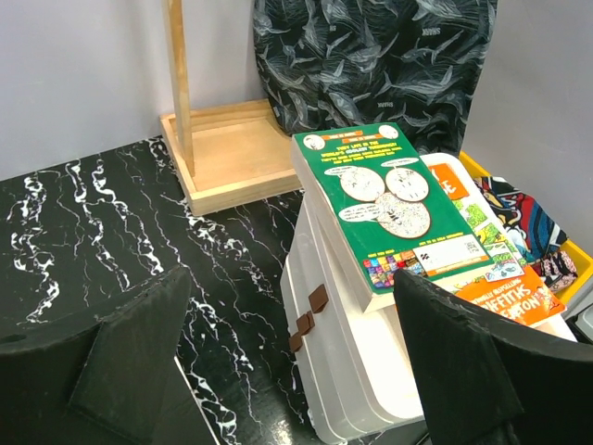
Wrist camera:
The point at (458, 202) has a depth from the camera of 39.0 centimeters.
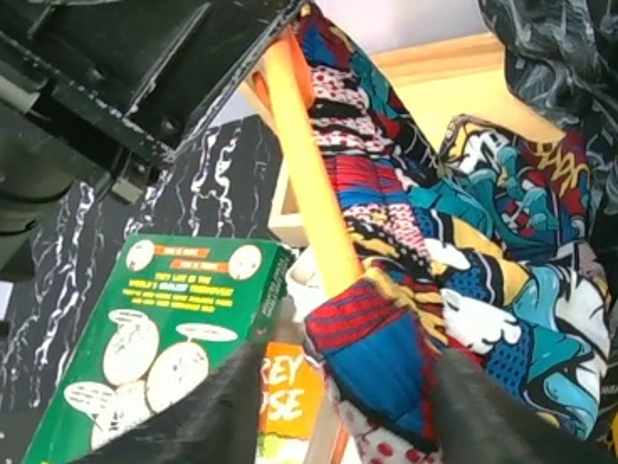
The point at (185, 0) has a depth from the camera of 22.4 centimeters.
